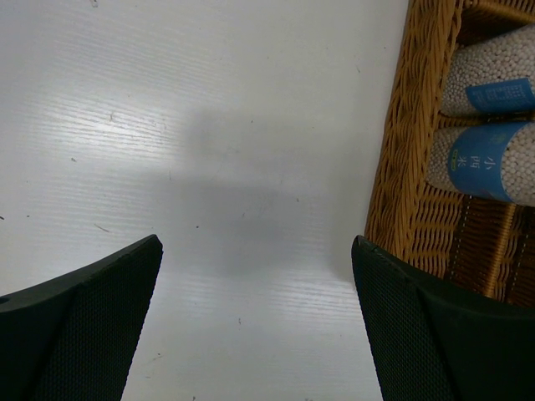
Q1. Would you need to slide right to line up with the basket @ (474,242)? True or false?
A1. True.

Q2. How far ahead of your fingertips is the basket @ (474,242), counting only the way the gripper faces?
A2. 86 mm.

